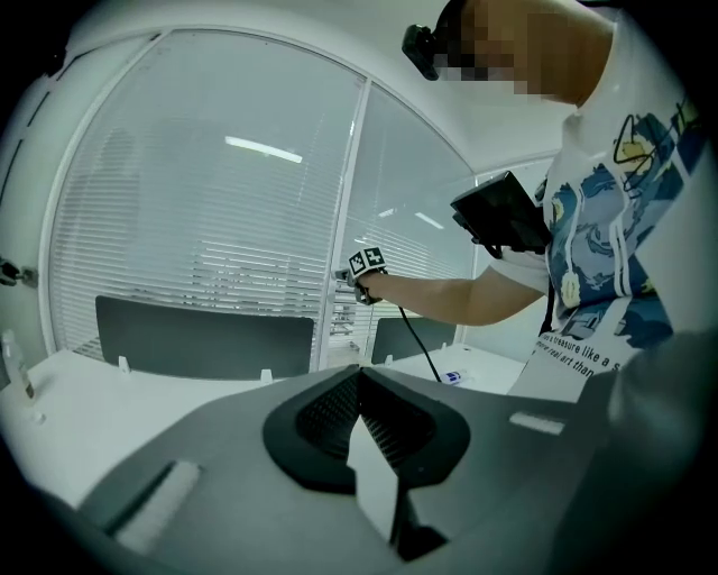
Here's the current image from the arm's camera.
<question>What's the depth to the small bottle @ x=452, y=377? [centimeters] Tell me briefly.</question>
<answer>Roughly 62.3 centimetres.</answer>
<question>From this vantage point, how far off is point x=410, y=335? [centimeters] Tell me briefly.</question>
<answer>Somewhere near 88.4 centimetres.</answer>
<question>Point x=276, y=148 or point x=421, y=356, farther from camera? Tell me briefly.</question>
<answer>Looks like point x=421, y=356.</answer>
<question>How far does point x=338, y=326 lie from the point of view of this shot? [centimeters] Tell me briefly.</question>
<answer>It's roughly 68.9 centimetres from the lens.</answer>
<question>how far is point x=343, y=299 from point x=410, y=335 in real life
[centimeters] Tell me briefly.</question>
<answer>Straight line: 45.0 centimetres.</answer>
